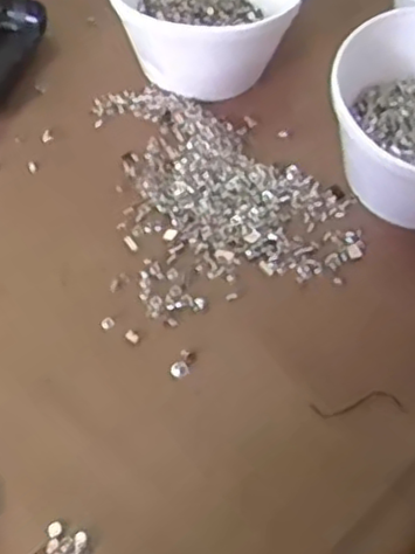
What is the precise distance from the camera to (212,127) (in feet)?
1.626

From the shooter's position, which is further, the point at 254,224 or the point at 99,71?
the point at 99,71

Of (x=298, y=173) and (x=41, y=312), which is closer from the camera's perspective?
(x=41, y=312)

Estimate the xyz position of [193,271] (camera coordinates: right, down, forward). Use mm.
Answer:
(-8, -3, 449)

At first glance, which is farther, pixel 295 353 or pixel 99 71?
pixel 99 71

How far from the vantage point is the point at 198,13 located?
53.3 cm

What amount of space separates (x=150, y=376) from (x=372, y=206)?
172 millimetres

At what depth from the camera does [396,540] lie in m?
0.383

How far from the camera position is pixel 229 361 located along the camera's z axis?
0.422 m

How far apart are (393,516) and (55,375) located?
0.184 m

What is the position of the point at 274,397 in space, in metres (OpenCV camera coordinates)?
(0.035, 0.063, 0.413)

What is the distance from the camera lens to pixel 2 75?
49.2 cm

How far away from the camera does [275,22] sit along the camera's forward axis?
459 millimetres

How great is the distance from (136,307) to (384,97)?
202 mm

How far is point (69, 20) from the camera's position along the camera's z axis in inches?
21.51

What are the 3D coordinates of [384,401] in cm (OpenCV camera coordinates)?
(9.4, 6.6, 41.7)

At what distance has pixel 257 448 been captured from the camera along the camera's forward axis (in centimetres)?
40.1

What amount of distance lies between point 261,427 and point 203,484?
41mm

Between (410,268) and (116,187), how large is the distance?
186 mm

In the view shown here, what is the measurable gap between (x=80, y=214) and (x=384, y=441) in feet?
0.706

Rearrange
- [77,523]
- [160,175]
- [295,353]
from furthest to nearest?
[160,175]
[295,353]
[77,523]

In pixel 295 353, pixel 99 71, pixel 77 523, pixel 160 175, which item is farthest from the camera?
pixel 99 71

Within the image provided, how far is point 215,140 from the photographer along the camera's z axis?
489 mm
